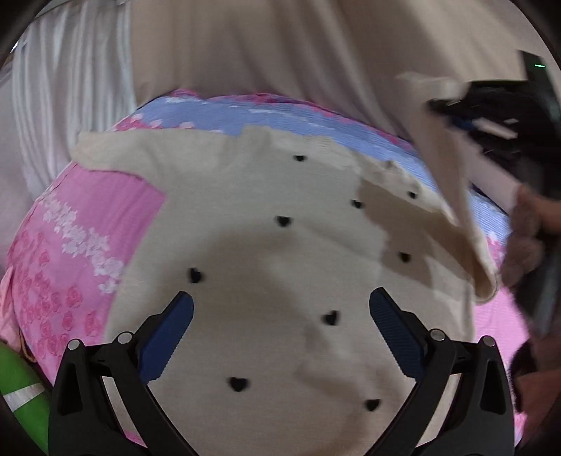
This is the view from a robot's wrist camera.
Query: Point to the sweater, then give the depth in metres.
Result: (263,218), 0.283 m
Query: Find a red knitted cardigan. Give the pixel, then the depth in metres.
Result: I can't find the red knitted cardigan in this picture.
